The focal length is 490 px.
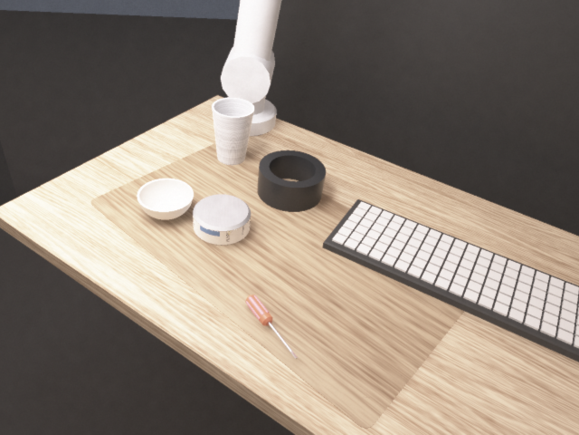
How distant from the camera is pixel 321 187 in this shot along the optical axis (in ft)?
2.57

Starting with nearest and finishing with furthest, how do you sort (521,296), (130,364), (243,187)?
1. (521,296)
2. (243,187)
3. (130,364)

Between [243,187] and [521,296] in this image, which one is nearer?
[521,296]

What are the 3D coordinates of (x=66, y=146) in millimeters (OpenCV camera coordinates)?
(-1014, -324, 2147)

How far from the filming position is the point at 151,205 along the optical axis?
745mm

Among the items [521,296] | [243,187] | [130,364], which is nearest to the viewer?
[521,296]

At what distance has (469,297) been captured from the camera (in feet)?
2.14

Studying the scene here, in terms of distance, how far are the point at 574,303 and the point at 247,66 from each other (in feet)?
2.05

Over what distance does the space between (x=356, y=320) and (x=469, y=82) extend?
0.60 m

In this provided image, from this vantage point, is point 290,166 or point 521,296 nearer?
point 521,296

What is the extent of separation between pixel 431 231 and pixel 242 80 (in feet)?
1.40

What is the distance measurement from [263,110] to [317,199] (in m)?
0.27

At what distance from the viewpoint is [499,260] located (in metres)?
0.72

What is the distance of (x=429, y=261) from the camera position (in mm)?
703

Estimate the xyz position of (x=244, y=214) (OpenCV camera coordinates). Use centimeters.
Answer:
(-6.6, -0.5, 70.6)

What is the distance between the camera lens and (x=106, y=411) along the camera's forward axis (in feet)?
4.02

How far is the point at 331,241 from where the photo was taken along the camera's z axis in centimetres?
71.3

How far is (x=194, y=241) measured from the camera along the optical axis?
0.70m

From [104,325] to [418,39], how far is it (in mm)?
1146

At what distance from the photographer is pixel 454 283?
0.67m

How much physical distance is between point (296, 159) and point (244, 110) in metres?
0.13

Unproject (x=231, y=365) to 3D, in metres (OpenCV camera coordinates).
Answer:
(-0.067, 0.168, 0.550)
